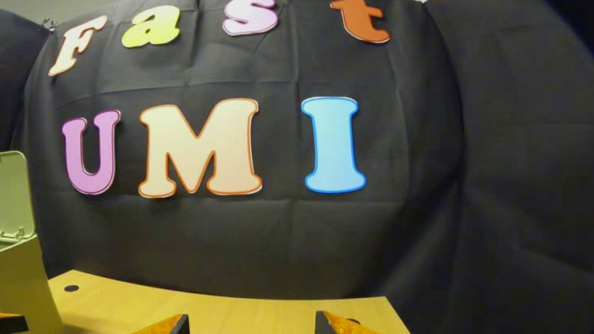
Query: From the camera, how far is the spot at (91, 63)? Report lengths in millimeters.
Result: Approx. 666 millimeters
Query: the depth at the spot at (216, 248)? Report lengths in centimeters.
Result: Approx. 64.3 centimeters
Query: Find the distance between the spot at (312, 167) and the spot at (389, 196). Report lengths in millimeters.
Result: Approx. 237 millimeters
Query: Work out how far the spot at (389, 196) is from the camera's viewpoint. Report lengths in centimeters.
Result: Approx. 67.6 centimeters
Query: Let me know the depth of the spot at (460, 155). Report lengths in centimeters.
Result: Approx. 70.7 centimeters
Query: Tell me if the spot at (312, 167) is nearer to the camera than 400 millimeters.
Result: No
